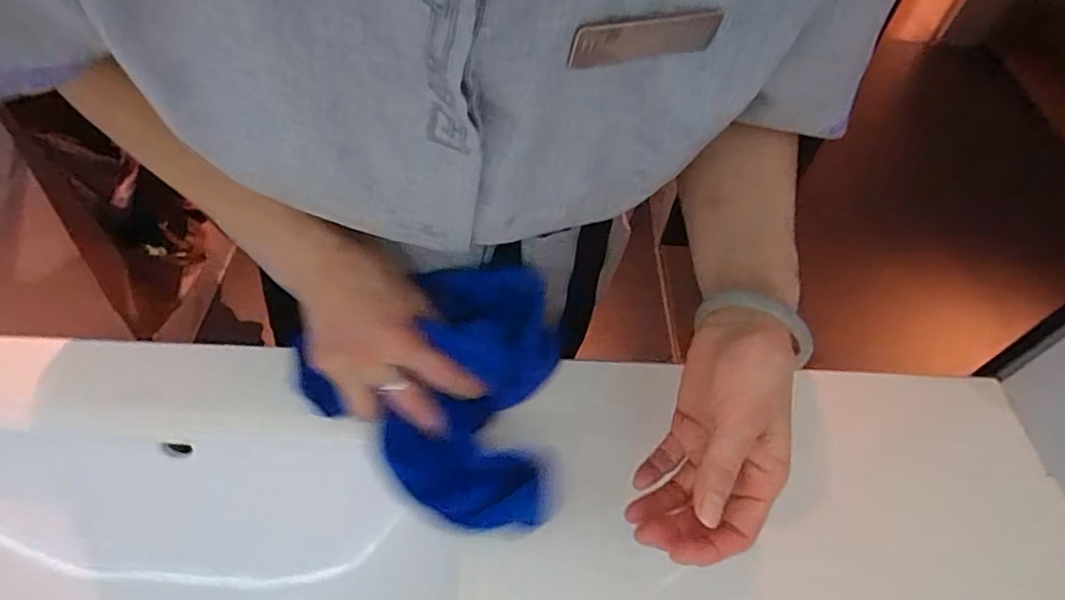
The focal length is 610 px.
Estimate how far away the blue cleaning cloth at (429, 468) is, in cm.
45.5
